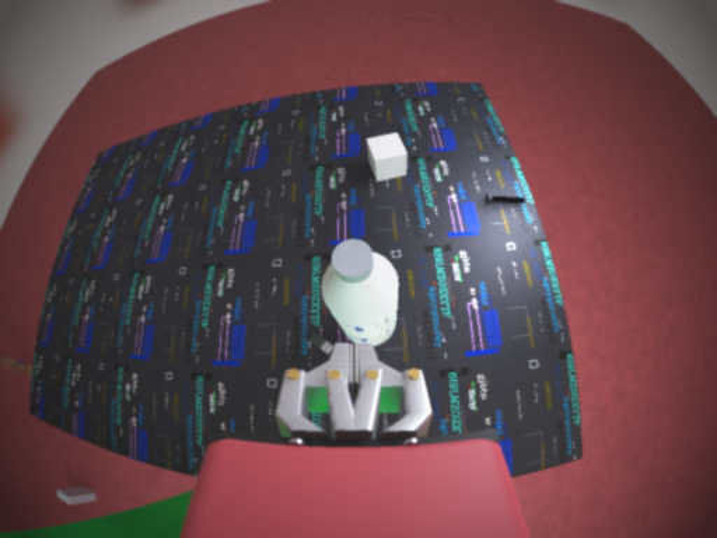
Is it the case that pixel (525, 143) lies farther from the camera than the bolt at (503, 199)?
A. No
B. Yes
B
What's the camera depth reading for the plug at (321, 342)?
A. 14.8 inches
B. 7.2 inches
A
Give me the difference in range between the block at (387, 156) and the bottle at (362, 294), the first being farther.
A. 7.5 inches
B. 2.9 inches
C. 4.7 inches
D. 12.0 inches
A
